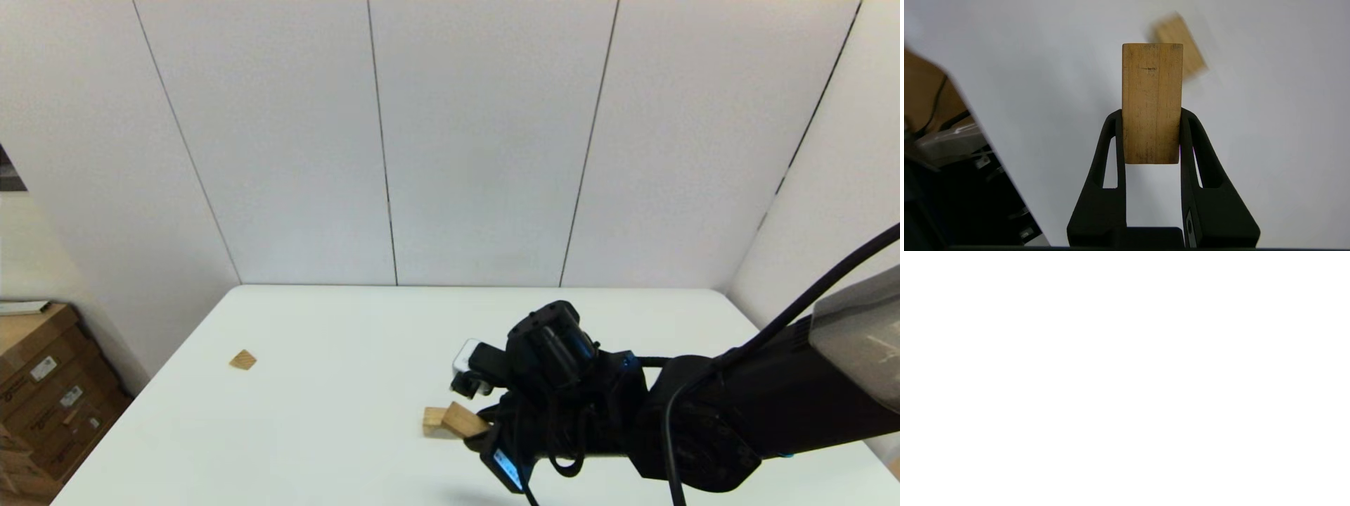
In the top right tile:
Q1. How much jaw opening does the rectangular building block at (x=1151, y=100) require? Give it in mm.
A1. 31

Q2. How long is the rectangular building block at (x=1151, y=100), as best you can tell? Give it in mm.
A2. 64

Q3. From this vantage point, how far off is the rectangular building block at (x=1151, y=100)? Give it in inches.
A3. 4.7

